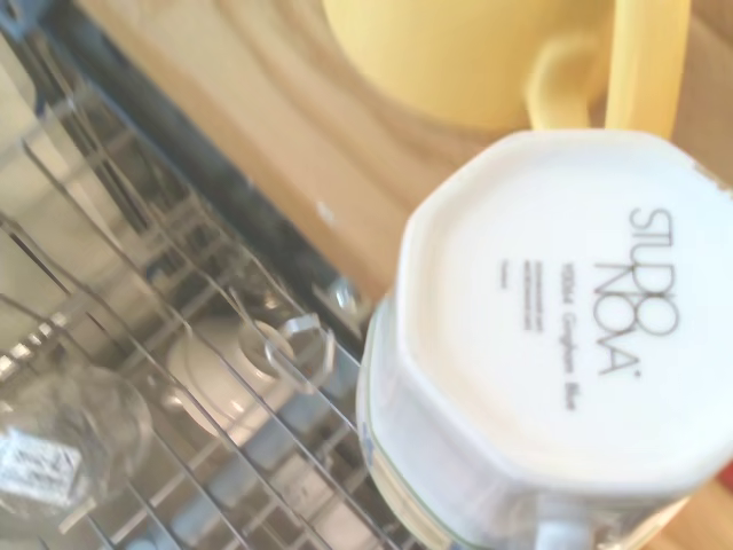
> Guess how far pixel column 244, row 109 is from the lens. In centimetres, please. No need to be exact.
about 23 centimeters
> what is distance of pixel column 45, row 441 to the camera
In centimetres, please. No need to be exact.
about 33 centimeters
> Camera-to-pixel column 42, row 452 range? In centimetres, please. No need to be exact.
about 33 centimeters
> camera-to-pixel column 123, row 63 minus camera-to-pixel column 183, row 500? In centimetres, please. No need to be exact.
about -16 centimeters
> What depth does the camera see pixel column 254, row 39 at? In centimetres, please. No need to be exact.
about 23 centimeters
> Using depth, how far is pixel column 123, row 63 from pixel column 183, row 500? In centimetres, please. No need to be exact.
about 29 centimeters
